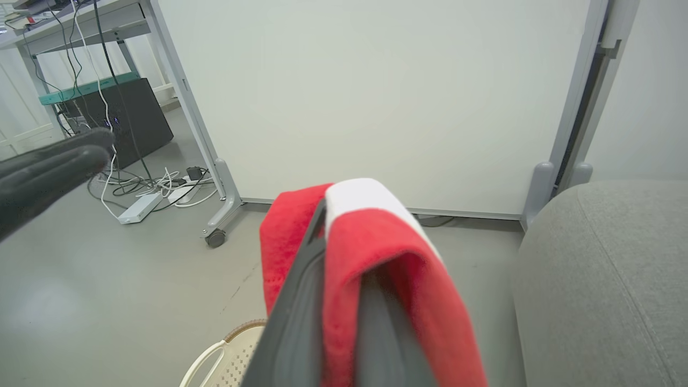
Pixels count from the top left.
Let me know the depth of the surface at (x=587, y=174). 60.0 centimeters
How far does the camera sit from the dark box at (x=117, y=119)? 157.9 centimeters
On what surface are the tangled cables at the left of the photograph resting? The tangled cables are resting on the floor.
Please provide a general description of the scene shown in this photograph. The photograph shows an indoor space with a grey floor, viewed from close to a gripper that is holding a red and white cloth item. A large white panel on a wheeled frame stands behind it, with a grey upholstered piece of furniture on the right. On the left, cables and a power strip lie on the floor near a desk, and part of a light-coloured basket is visible at the bottom.
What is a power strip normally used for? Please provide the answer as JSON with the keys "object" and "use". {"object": "power strip", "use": "supplying electricity to several devices from one outlet"}
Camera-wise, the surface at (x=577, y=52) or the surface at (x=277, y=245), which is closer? the surface at (x=277, y=245)
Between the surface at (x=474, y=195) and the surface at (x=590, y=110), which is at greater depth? the surface at (x=474, y=195)
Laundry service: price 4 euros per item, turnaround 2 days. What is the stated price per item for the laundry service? The stated price is 4 euros per item.
